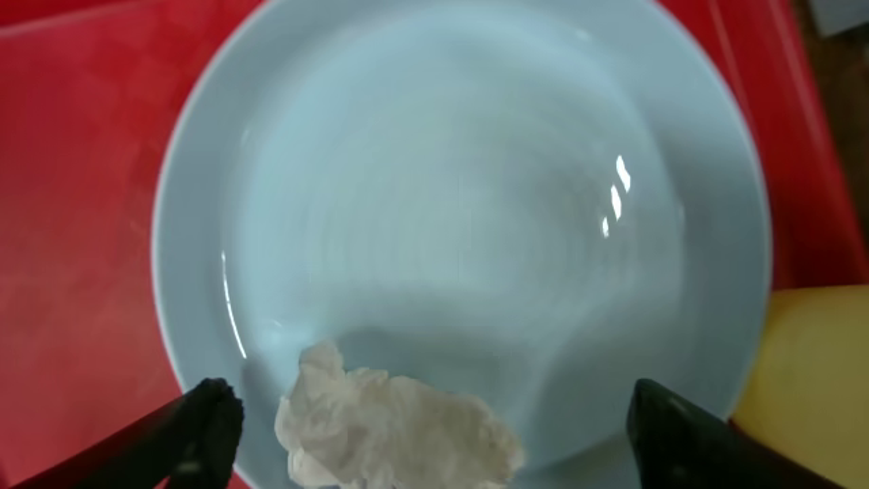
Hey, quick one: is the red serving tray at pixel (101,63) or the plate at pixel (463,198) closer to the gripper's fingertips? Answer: the plate
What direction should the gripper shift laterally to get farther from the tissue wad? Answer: right
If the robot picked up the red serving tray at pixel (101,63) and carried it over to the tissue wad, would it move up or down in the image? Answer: down
